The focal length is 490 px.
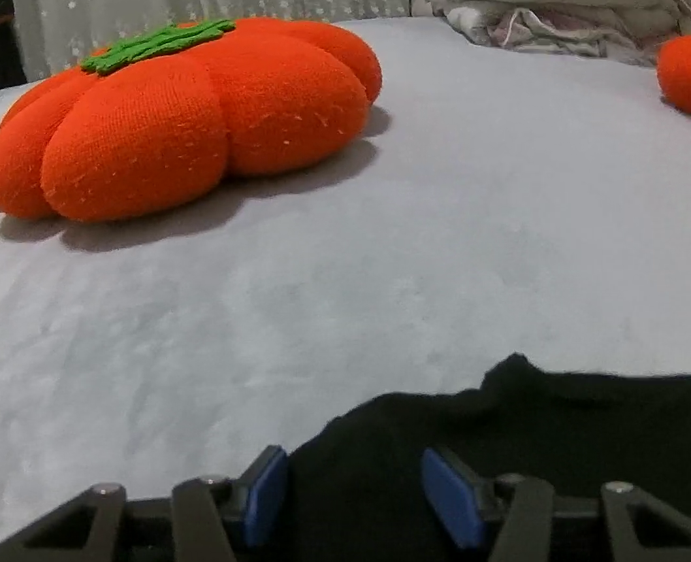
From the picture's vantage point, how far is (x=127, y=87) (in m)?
0.31

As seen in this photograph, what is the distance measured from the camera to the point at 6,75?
1.86 meters

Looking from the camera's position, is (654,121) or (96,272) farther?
(654,121)

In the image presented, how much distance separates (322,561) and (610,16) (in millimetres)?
1060

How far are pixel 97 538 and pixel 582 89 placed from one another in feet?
2.36

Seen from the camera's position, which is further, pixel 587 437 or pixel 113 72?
pixel 113 72

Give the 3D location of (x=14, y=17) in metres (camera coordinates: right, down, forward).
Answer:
(-1.603, -1.353, 1.710)

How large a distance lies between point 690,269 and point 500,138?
0.22 m

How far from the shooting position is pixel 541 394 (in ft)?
0.58

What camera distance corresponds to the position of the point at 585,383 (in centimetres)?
18.2

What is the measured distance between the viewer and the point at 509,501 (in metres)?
0.10

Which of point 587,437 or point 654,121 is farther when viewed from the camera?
point 654,121

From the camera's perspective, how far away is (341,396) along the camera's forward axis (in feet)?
0.64

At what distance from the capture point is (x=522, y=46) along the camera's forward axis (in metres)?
0.82

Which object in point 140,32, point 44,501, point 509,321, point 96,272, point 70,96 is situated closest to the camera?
point 44,501

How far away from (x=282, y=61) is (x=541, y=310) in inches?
10.02

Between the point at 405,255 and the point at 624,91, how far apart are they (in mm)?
577

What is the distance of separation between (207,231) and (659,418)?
0.911 ft

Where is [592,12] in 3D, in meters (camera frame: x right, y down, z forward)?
(0.483, -0.560, 0.783)

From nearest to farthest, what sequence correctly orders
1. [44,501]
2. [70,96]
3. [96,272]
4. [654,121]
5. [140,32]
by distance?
1. [44,501]
2. [96,272]
3. [70,96]
4. [654,121]
5. [140,32]

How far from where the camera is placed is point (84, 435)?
0.18 metres

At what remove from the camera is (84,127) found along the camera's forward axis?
0.29 m

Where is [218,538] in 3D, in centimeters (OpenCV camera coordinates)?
(-2.2, 4.3, 7.2)
